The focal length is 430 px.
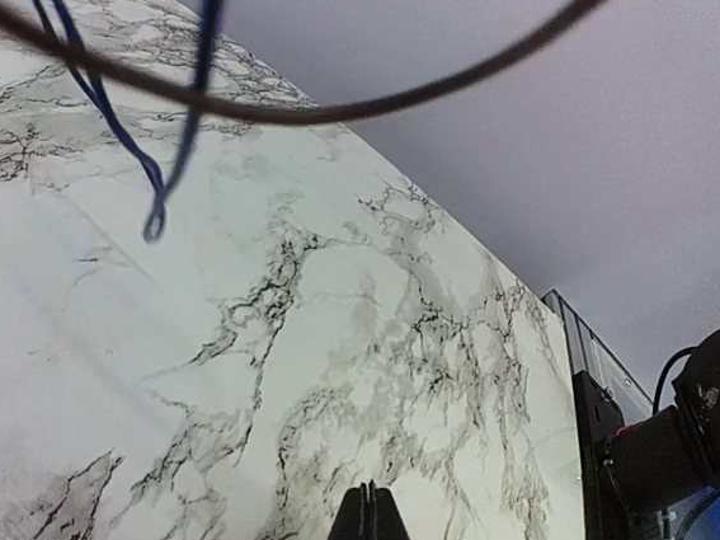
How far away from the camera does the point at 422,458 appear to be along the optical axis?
0.512 ft

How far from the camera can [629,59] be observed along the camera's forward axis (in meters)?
0.294

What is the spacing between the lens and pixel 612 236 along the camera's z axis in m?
0.373

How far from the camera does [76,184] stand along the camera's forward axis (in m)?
0.136

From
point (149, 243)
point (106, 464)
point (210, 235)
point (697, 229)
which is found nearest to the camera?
point (106, 464)

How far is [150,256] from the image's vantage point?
0.140 m

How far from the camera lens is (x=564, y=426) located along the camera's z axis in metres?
0.242

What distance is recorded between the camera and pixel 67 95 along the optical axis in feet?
0.526

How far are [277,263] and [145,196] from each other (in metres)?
0.062

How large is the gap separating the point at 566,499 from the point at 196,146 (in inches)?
10.65

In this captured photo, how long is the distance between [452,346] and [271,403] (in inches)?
4.64

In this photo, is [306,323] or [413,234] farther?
[413,234]

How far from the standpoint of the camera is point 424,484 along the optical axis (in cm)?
14.7

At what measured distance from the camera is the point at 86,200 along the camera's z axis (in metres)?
0.135

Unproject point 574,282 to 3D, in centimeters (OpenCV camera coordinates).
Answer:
(22.2, 1.2, 40.6)

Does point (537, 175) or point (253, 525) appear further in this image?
point (537, 175)

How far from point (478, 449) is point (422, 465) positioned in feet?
0.132

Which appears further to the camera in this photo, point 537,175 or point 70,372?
point 537,175

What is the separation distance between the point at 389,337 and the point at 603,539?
0.173 m

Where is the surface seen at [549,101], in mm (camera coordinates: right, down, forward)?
(167, -150, 335)

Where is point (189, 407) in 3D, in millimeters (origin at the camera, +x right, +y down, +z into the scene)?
(-50, 40, 114)

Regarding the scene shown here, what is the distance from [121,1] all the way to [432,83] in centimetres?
27.3

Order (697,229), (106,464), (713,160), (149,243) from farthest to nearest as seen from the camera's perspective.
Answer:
(697,229) > (713,160) > (149,243) > (106,464)
